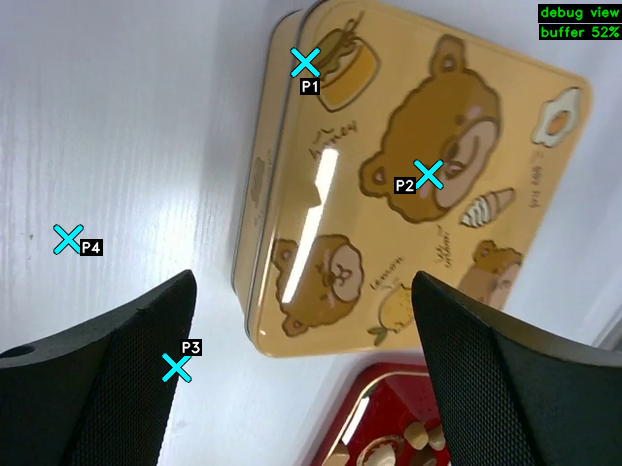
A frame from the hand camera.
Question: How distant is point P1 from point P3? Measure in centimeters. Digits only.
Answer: 12.4

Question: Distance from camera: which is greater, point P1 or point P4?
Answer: point P4

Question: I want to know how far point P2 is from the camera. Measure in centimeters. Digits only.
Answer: 19.5

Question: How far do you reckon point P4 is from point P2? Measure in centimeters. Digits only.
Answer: 19.5

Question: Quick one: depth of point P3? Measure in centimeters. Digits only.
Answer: 12.6

